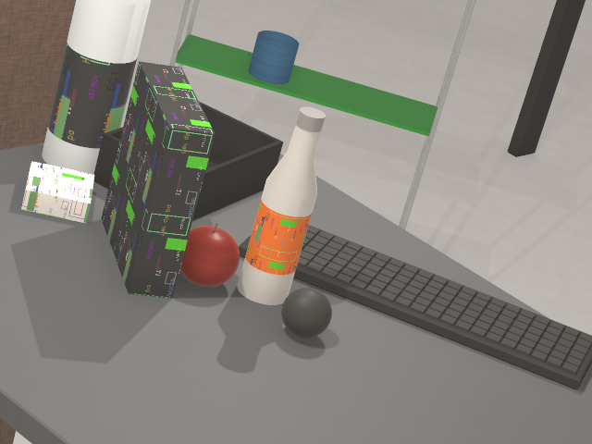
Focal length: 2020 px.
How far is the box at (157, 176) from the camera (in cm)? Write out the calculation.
Physical size ≈ 26.7 cm
Endpoints: (129, 293), (183, 71)
Size in the image = √((183 − 129)² + (293 − 71)²) = 228 px
Distance from the camera = focal length × physical size ÷ size in the image = 2020 × 26.7 ÷ 228 = 236.6 cm
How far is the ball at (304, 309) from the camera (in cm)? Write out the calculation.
Physical size ≈ 5.6 cm
Endpoints: (295, 290), (318, 335)
Size in the image = √((318 − 295)² + (335 − 290)²) = 51 px
Distance from the camera = focal length × physical size ÷ size in the image = 2020 × 5.6 ÷ 51 = 221.8 cm
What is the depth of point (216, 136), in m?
2.64
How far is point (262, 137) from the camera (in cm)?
260.3
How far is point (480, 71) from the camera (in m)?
6.14
